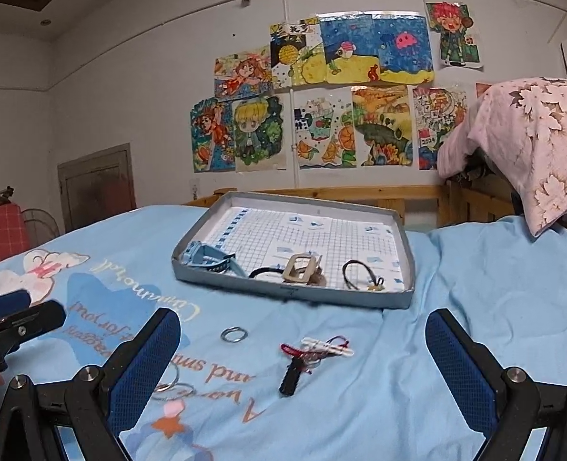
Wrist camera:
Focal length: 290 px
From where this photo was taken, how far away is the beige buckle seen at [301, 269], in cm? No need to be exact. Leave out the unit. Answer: 40
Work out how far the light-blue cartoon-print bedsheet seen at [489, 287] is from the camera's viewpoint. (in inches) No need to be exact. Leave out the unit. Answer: 12
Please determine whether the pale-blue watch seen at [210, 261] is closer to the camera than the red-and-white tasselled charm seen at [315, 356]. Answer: nope
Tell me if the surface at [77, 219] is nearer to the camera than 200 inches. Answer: yep
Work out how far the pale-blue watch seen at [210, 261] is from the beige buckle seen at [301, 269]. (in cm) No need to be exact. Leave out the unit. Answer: 15
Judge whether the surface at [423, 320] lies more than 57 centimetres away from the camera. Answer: nope
